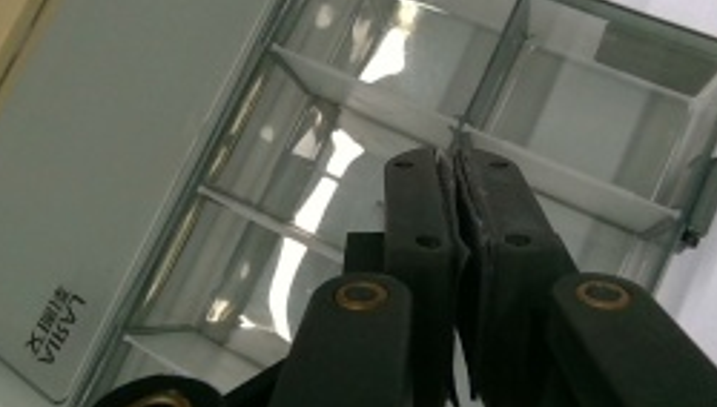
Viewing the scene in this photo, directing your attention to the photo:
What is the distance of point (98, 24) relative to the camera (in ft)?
0.811

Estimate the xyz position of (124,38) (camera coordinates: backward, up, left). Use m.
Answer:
(-0.241, 0.063, 0.088)

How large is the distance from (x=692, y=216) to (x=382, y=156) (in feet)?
0.332

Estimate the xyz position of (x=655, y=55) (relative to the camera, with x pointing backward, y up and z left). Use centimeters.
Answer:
(-17.9, 4.4, -8.9)

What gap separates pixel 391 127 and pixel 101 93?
11.1 centimetres

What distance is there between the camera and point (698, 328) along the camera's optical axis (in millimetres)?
185

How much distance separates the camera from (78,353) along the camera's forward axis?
210 millimetres

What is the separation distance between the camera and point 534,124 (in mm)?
207

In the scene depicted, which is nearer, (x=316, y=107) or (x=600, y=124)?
(x=600, y=124)

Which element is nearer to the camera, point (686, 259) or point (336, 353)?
point (336, 353)

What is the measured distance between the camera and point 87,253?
22.3 cm

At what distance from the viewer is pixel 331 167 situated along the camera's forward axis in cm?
22.1

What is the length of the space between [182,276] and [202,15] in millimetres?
95

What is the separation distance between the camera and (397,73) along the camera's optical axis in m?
0.221

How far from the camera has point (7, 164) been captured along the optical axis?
24.8cm

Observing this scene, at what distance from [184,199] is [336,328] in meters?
0.128

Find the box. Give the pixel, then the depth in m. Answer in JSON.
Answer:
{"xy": [597, 116], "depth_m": 0.203}

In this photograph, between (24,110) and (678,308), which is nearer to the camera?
(678,308)
